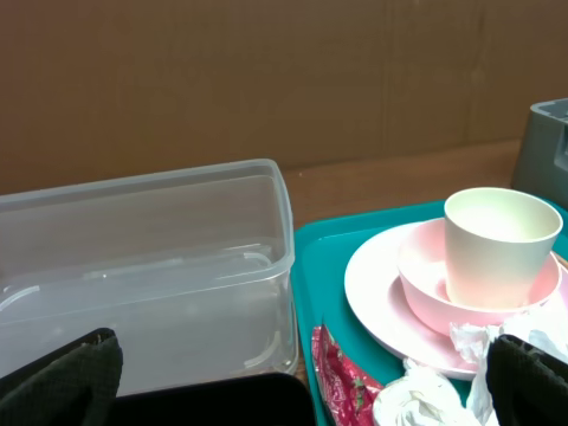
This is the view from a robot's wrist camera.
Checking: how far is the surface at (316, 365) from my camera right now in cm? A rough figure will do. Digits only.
26
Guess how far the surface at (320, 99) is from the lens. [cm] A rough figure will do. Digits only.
58
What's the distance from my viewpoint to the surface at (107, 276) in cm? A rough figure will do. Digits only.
42
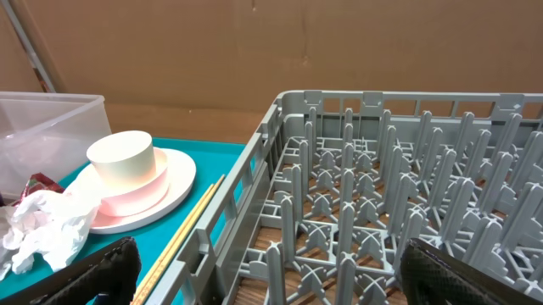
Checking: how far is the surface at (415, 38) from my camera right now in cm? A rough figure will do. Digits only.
49
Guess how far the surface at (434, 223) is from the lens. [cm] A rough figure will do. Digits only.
31
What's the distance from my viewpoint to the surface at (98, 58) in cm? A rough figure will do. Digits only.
77
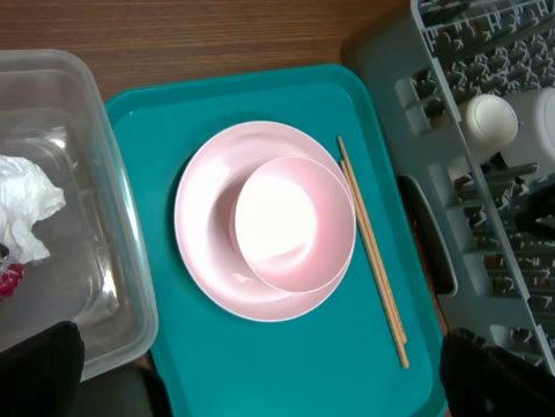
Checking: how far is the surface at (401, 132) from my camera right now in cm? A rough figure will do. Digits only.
43
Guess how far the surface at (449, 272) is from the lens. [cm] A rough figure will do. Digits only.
42
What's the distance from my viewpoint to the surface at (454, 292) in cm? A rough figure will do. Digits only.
42
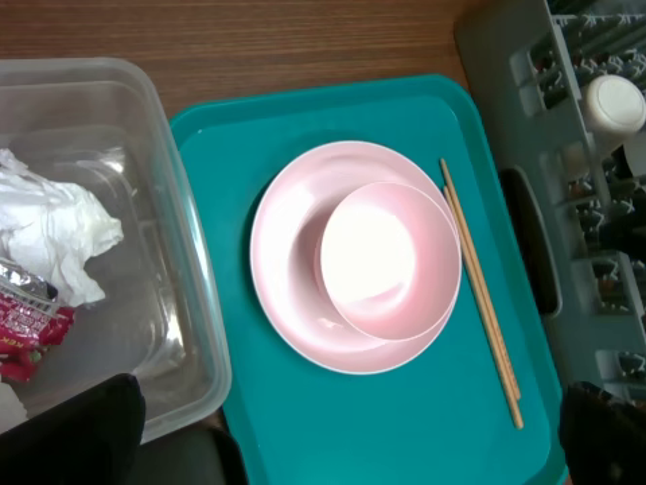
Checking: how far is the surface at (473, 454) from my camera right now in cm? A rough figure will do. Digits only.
38
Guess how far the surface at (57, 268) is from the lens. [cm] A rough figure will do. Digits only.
26
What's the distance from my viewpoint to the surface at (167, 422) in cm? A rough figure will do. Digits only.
22
